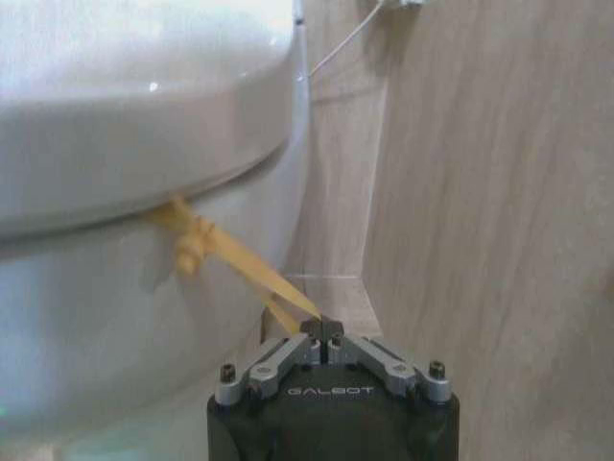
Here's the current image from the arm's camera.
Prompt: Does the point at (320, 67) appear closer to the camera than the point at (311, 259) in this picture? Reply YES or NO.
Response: YES

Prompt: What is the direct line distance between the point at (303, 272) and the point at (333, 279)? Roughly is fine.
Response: 3 inches

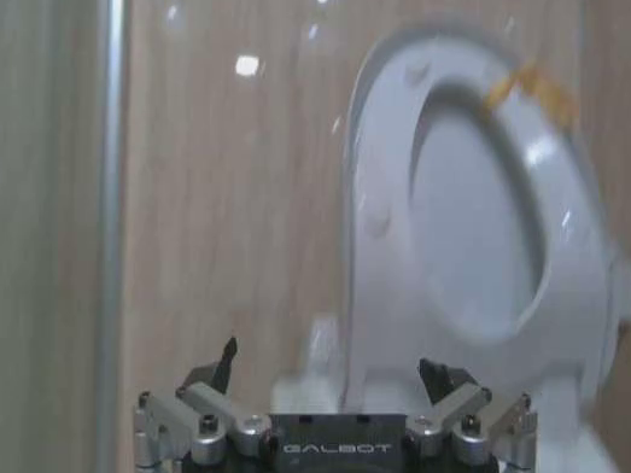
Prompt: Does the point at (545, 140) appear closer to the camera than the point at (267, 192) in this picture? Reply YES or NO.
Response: YES

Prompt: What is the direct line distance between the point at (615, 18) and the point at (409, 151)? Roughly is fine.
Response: 28 inches

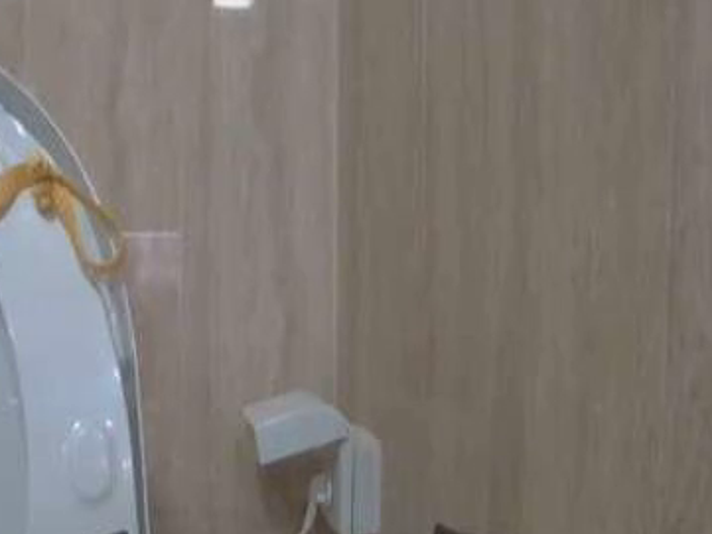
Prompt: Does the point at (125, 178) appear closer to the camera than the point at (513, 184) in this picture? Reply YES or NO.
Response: NO

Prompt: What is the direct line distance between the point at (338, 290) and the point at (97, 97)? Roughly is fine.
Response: 14 inches

